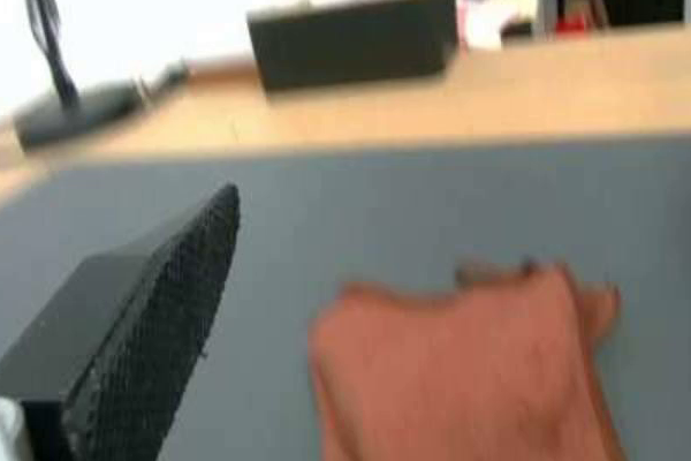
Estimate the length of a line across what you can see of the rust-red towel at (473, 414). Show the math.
True size: about 12.8 cm
Opposite edges: (319, 416), (608, 414)
Size in pixels = sqrt((608 - 319)^2 + (416 - 414)^2) = 289 px
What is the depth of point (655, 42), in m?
0.592
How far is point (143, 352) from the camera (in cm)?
8.8
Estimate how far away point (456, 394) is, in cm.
24.5
